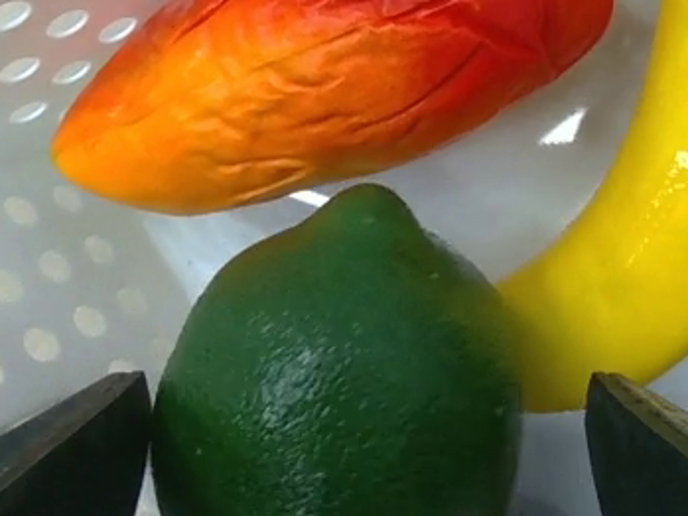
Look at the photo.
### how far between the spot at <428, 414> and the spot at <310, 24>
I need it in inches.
2.6 inches

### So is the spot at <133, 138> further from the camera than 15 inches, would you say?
No

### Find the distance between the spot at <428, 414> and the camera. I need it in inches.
5.1 inches

